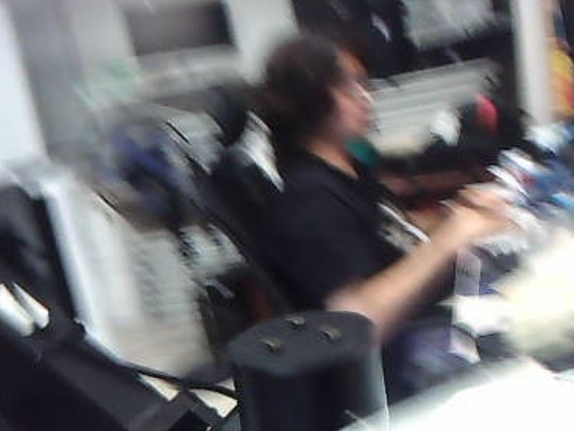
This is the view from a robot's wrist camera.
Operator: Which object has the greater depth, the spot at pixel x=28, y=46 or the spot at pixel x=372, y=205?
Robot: It's the spot at pixel x=28, y=46.
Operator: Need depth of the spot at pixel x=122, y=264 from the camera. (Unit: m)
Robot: It's about 3.32m away.
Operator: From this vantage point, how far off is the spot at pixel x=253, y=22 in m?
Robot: The camera is 3.63m from the spot at pixel x=253, y=22.
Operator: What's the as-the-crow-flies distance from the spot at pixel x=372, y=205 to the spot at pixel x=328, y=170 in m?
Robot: Around 0.14m, point to point.
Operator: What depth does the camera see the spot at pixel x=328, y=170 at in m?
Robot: Depth: 1.56m.
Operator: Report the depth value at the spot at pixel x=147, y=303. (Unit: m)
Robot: I'd say 3.35m.
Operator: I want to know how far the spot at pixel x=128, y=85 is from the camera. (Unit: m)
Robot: The depth is 3.83m.
